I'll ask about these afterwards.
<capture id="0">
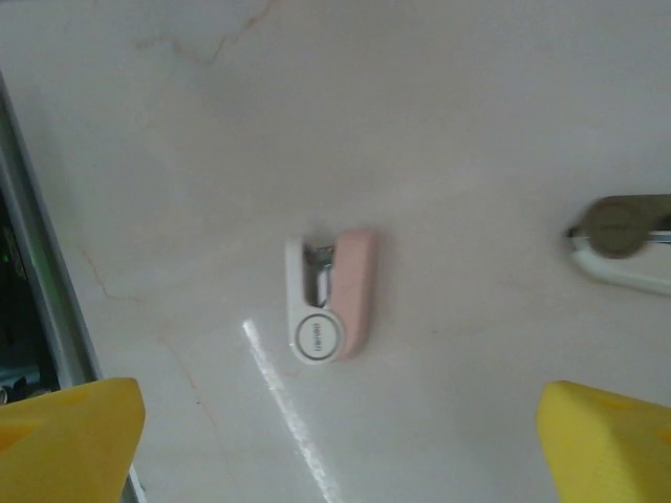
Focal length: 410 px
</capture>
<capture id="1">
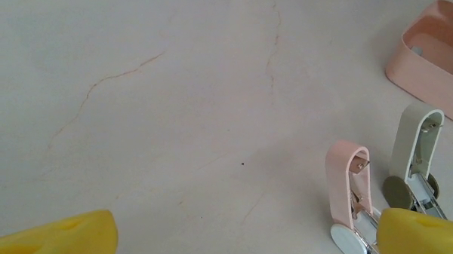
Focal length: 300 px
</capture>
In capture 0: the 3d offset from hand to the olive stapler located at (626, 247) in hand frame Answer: right 0.11 m / up 0.00 m / forward 0.08 m
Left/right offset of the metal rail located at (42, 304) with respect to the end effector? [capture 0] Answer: left 0.20 m
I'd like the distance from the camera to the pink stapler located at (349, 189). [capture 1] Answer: 0.17 m
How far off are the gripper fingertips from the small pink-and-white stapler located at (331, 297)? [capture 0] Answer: 0.10 m
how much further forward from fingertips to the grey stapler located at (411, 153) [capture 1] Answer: 0.10 m
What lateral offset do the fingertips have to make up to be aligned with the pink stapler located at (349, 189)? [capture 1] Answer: right 0.06 m
